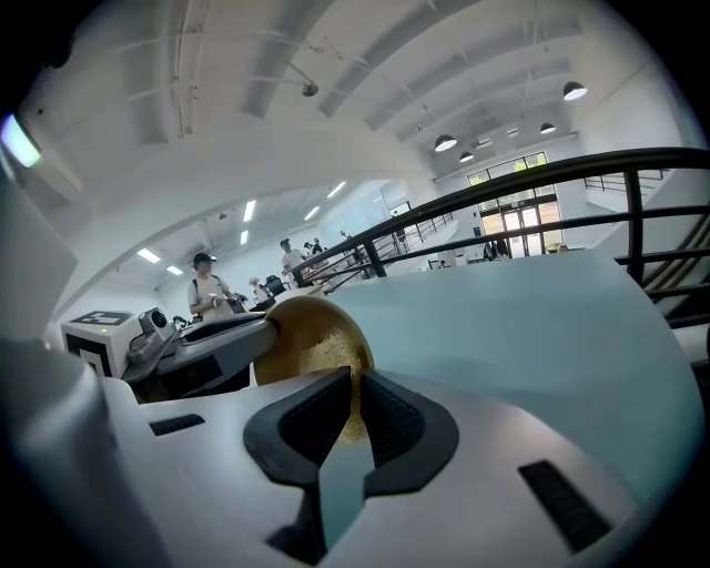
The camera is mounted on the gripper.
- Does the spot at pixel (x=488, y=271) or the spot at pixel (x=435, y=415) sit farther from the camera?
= spot at pixel (x=488, y=271)
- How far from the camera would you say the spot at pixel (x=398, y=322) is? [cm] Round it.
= 44
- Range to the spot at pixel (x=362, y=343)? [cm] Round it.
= 11
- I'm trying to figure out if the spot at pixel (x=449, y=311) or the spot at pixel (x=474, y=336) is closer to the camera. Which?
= spot at pixel (x=474, y=336)
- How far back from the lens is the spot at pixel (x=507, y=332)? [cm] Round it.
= 23
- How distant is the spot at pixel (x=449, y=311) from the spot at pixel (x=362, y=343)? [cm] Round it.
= 35
